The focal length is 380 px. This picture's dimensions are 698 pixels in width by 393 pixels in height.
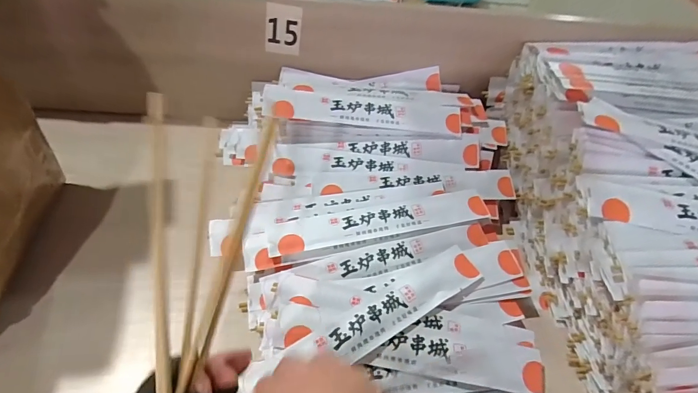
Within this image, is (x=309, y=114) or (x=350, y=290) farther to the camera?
(x=309, y=114)

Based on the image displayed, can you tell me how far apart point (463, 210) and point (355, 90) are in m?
0.23

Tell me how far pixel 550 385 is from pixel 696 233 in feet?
0.70

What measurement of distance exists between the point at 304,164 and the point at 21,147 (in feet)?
1.07

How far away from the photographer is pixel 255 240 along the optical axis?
1.471 ft

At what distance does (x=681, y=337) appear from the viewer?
35.5 cm

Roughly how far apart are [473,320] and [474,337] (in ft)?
0.06

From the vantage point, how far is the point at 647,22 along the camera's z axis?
23.76 inches

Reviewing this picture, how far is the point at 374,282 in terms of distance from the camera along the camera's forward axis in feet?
1.42

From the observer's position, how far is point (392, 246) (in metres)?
0.47

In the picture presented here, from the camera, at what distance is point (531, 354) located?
40.7cm

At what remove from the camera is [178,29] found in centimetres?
54.6

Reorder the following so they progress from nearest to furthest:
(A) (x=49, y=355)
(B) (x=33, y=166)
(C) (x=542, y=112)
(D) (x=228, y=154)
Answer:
(A) (x=49, y=355) < (B) (x=33, y=166) < (C) (x=542, y=112) < (D) (x=228, y=154)

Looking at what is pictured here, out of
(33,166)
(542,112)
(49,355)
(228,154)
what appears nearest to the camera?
(49,355)

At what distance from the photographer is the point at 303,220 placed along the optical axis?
0.47m

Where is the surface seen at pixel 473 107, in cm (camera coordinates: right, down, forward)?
(18.4, -13.2, 57.8)

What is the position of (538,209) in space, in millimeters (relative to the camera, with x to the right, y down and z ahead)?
(241, 17, 502)

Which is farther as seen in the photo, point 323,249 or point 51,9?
point 51,9

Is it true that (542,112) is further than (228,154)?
No

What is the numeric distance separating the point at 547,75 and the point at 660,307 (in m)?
0.31

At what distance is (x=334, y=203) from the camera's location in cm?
49.2

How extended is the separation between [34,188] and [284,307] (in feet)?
1.10

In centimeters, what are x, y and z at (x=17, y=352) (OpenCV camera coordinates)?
(-34.0, 16.0, 37.9)
